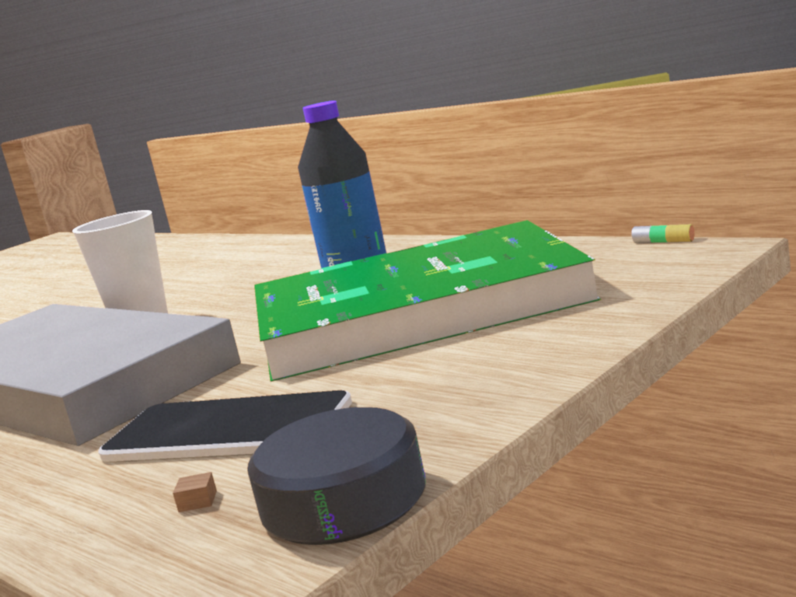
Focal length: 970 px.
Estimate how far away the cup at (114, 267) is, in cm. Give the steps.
Physical span ≈ 5.9 cm
Edge pixels: (90, 272), (158, 260)
Apparent span = √((158 - 90)² + (272 - 260)²) = 69 px
Distance = focal length × physical span / apparent span = 970 × 5.9 / 69 = 82.9 cm
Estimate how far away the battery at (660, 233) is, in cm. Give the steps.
Physical span ≈ 5.2 cm
Edge pixels: (632, 235), (694, 232)
Apparent span = √((694 - 632)² + (235 - 232)²) = 62 px
Distance = focal length × physical span / apparent span = 970 × 5.2 / 62 = 81.4 cm
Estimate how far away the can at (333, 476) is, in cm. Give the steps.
Physical span ≈ 8.2 cm
Edge pixels: (254, 496), (421, 455)
Apparent span = √((421 - 254)² + (496 - 455)²) = 172 px
Distance = focal length × physical span / apparent span = 970 × 8.2 / 172 = 46.2 cm
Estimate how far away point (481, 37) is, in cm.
290.4
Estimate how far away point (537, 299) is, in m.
0.704
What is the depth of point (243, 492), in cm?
52.4
